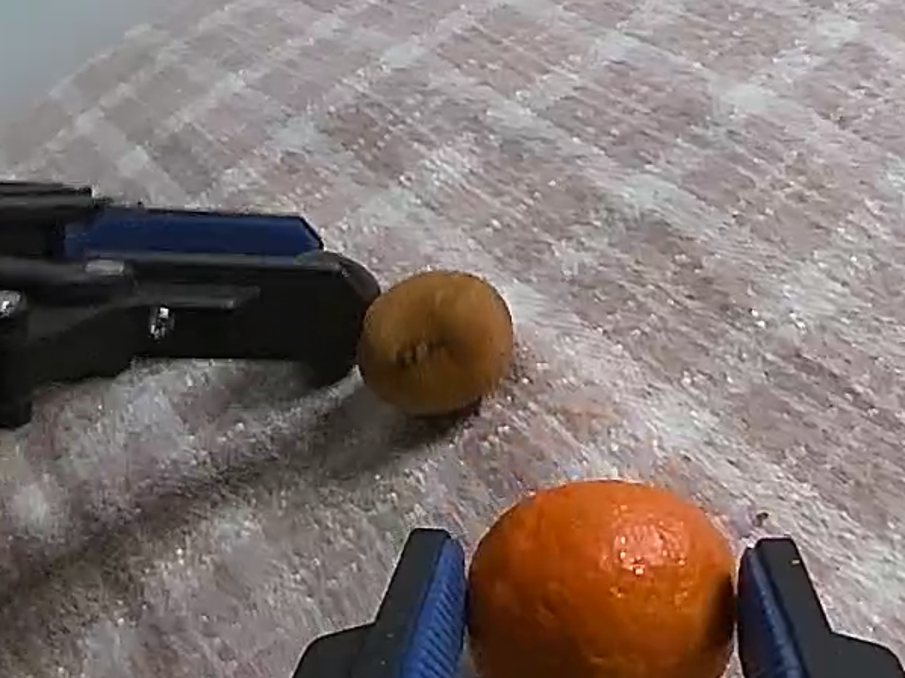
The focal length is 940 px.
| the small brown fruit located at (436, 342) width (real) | 2.9 cm |
